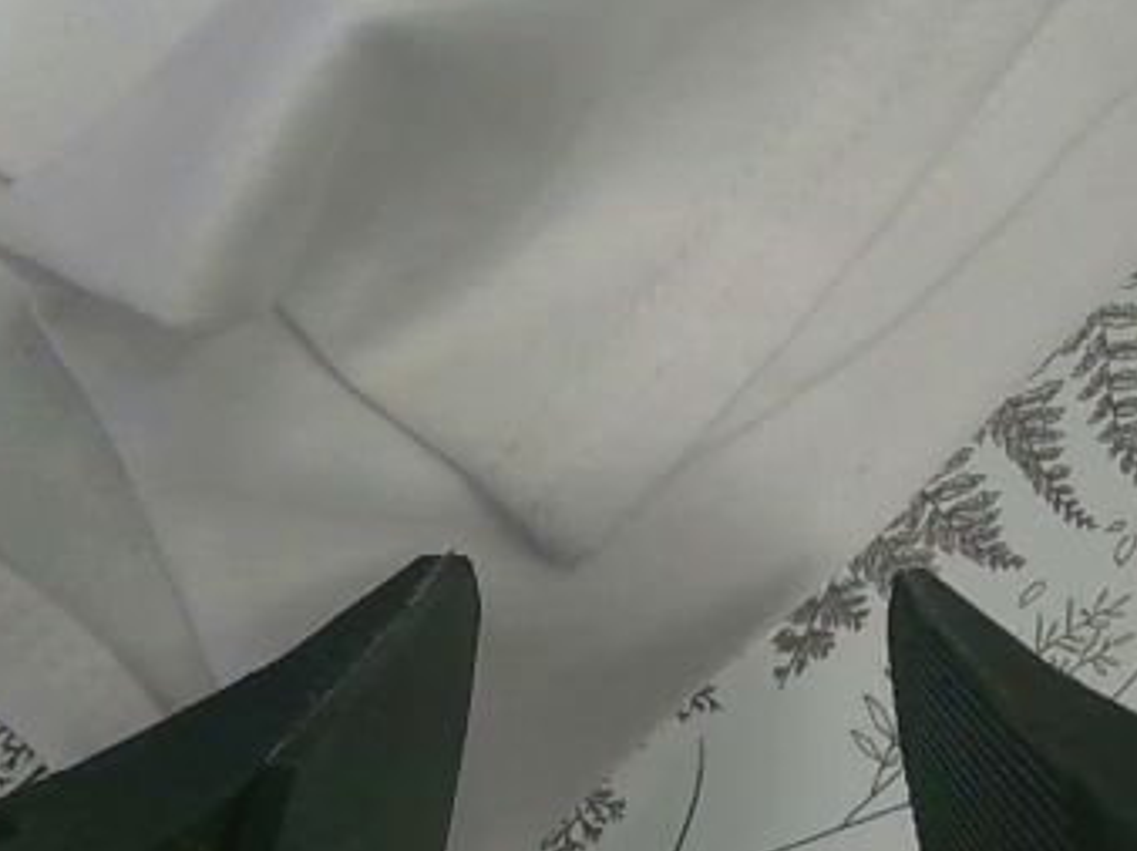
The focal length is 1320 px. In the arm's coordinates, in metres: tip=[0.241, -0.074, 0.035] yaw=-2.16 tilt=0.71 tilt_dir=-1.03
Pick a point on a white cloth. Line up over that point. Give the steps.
White cloth: pixel (250, 82)
Going straight down, the gripper lands at: (611, 531)
Gap right in the image ≈ -0.042 m
Gap up in the image ≈ 0.056 m
Image right, in the arm's axes = (cos(yaw), sin(yaw)) = (cos(-2.16), sin(-2.16)) = (-0.556, -0.831)
Image up, in the arm's axes = (-sin(yaw), cos(yaw)) = (0.831, -0.556)
Move = gap right × image right + gap up × image up = -0.042 × (-0.556, -0.831) + 0.056 × (0.831, -0.556) = (0.070, 0.004) m
New position = tip + move = (0.241, -0.074) + (0.070, 0.004) = (0.311, -0.070) m
Length of the move = √(0.070² + 0.004²) = 0.070 m
Lined up to begin with (within 0.02 m)? 0.070 ≥ 0.02, so no
